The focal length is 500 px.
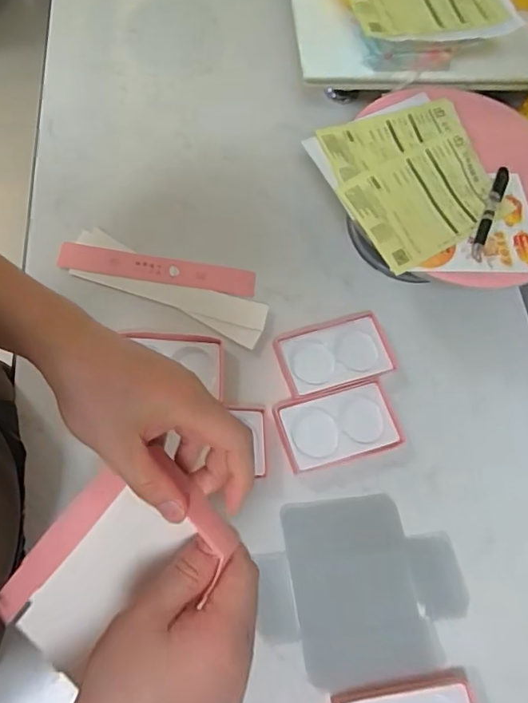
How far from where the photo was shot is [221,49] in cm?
81.3

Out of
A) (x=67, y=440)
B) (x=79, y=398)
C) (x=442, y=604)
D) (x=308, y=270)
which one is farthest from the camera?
(x=308, y=270)

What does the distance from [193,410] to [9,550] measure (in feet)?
0.796

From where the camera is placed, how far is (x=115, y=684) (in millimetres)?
292

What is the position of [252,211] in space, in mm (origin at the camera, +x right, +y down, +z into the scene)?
(-28, -235, 785)

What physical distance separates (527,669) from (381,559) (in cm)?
17.6

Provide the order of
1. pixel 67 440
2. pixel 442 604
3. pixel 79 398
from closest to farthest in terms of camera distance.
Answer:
pixel 79 398, pixel 67 440, pixel 442 604

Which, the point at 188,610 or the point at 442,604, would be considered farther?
the point at 442,604

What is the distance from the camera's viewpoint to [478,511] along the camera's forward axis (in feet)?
2.350

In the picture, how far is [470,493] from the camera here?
2.367 feet

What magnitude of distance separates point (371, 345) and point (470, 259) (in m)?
0.162

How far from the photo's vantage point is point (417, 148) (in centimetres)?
64.3

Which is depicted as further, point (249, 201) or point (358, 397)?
point (249, 201)

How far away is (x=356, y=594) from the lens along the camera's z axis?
0.652 metres

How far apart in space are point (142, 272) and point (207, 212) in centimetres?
16.0

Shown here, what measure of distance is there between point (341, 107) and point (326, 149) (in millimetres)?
255

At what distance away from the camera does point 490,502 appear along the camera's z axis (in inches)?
28.45

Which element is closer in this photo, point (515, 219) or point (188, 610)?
point (188, 610)

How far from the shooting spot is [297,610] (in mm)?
635

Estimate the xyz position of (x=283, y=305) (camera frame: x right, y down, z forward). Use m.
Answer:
(0.015, -0.076, 0.715)

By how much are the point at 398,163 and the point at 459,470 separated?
1.279 feet

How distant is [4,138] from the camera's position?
1740mm

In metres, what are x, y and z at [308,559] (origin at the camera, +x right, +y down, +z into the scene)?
(0.035, 0.225, 0.650)
